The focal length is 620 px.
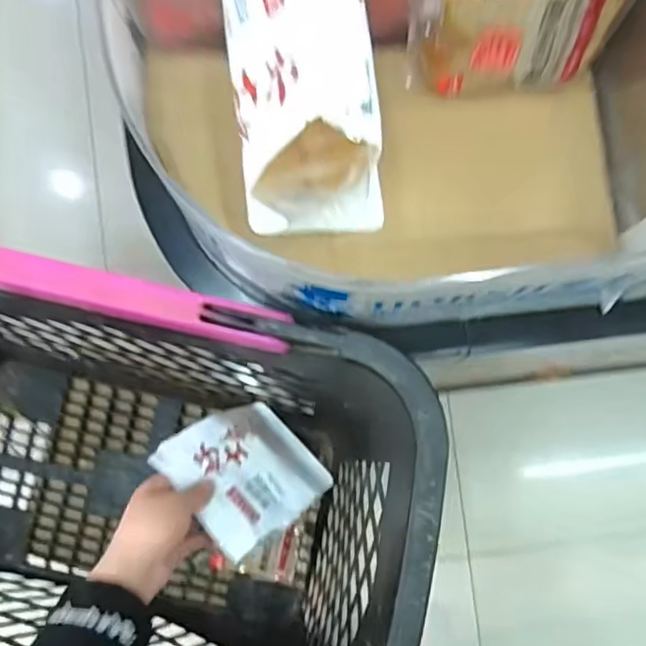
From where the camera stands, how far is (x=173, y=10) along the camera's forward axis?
1.361ft

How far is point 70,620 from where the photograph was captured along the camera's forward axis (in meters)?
0.361

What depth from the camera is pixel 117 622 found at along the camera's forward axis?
1.223 ft

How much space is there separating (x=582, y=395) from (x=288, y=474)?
1.123 m

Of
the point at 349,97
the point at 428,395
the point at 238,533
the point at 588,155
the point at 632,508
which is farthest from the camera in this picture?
the point at 632,508

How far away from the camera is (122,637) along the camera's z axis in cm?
37.2

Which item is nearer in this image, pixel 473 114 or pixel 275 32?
pixel 275 32

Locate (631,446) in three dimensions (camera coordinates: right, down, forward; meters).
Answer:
(0.717, 0.291, 1.407)

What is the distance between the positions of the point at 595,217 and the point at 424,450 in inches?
7.26

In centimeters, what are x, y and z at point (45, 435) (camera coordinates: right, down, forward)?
(-36.8, 15.3, 82.4)

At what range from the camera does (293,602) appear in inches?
29.97

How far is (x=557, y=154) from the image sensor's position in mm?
413

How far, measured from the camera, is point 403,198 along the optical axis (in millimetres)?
409

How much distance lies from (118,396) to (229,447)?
337 millimetres

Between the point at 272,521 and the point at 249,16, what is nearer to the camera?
the point at 249,16

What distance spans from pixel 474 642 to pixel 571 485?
22.15 inches

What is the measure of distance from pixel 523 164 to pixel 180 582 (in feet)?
2.093

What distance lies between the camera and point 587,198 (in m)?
0.407

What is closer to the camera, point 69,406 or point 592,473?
point 69,406

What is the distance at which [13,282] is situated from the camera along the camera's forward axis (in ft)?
1.313

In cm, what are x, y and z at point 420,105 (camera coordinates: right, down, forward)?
(6.3, -13.6, 42.0)

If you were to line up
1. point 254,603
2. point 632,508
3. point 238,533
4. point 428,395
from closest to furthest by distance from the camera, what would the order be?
point 428,395 < point 238,533 < point 254,603 < point 632,508

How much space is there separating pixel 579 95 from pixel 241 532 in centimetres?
39.9
